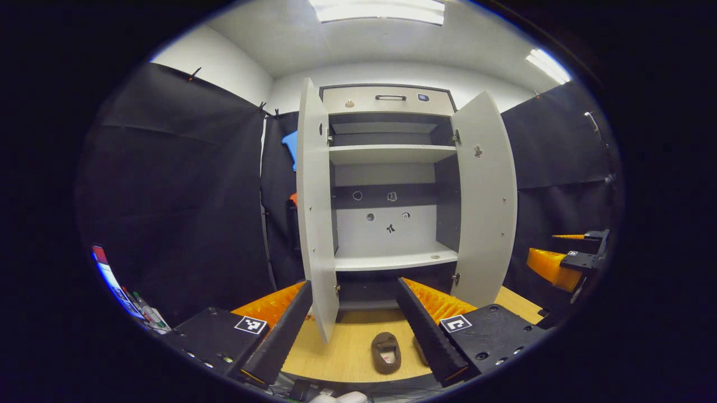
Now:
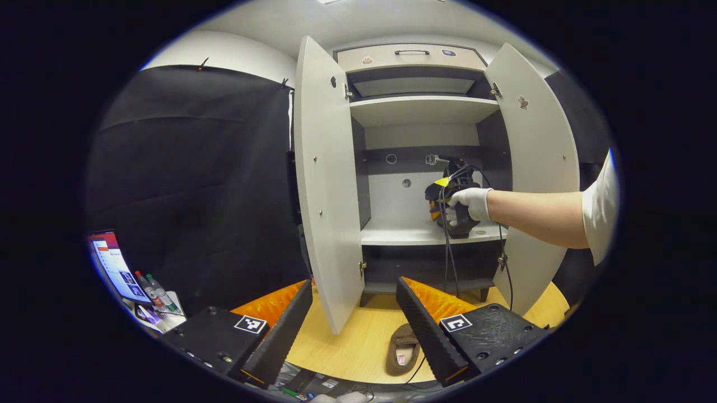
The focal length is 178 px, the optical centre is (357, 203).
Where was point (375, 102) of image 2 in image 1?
[352, 148]
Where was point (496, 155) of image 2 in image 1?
[449, 193]
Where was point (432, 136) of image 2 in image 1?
[394, 174]
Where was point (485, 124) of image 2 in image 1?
[442, 164]
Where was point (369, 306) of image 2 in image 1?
[344, 322]
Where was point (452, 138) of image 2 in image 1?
[412, 176]
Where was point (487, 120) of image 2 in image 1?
[444, 160]
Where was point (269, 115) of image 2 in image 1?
[244, 140]
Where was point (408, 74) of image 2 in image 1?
[381, 120]
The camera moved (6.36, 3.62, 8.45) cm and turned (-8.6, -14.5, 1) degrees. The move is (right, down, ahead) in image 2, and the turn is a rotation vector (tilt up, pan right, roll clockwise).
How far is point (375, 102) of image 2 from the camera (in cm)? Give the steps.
Same point in image 1: (352, 148)
Lens distortion: too large to triangulate
Depth ≈ 42.1 cm
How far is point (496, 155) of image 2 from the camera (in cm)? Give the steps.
Same point in image 1: (449, 193)
Lens distortion: too large to triangulate
Depth ≈ 44.8 cm
